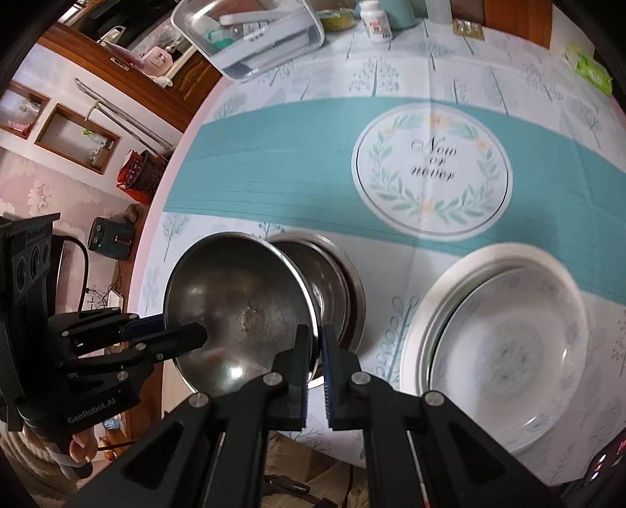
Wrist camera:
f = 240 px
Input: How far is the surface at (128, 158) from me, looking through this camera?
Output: ~90.2 cm
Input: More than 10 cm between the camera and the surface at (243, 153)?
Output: yes
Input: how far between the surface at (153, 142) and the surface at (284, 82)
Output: ~129.7 cm
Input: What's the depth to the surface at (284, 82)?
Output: ~36.5 cm
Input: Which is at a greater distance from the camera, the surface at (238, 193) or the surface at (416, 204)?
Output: the surface at (238, 193)
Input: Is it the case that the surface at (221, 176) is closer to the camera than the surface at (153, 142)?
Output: yes
